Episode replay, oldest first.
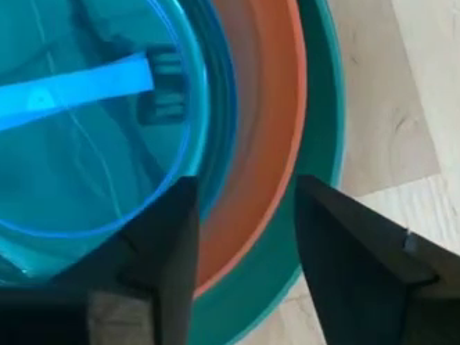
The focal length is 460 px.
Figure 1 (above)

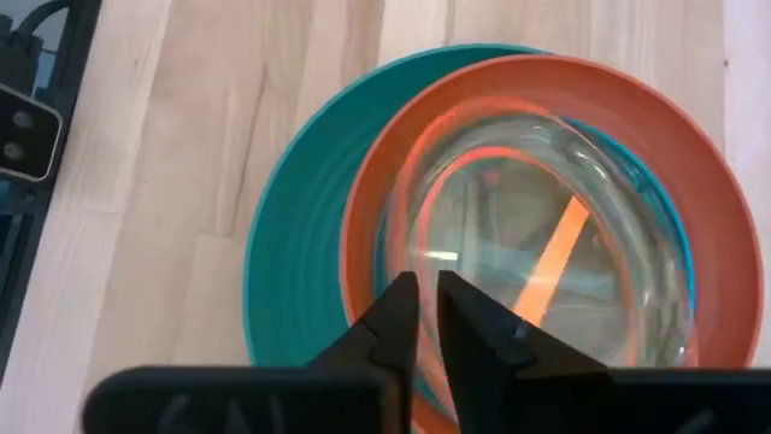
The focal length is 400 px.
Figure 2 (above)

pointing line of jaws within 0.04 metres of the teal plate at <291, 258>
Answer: No
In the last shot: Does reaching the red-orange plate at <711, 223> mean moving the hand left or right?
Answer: Easy: right.
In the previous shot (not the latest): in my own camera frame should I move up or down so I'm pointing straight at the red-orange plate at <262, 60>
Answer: Up, in the camera frame.
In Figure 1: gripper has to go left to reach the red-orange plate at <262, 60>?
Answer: No
